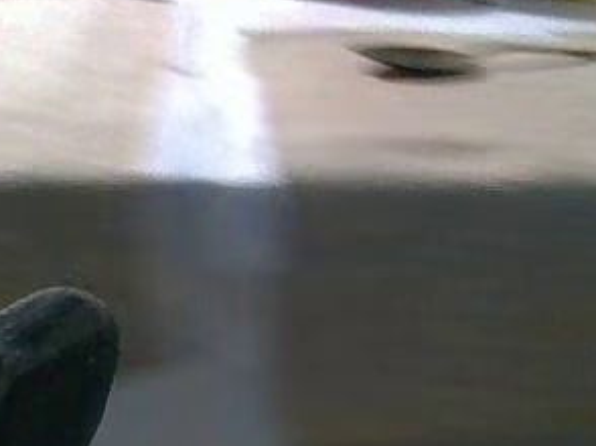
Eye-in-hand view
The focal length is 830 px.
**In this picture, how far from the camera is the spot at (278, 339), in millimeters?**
320 millimeters.

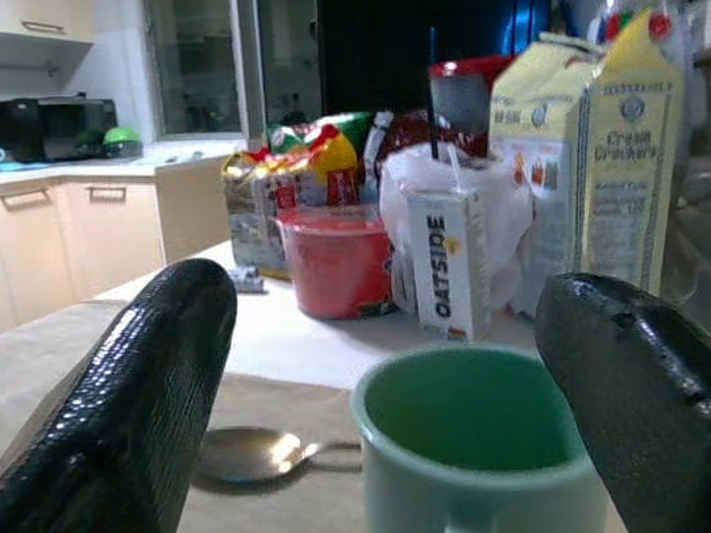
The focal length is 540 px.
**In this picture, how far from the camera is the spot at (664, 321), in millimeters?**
73 millimeters.

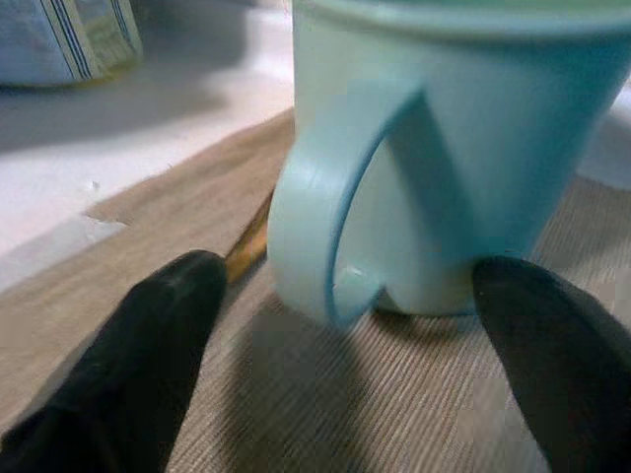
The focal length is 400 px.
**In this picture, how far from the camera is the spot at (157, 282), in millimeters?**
77 millimeters.

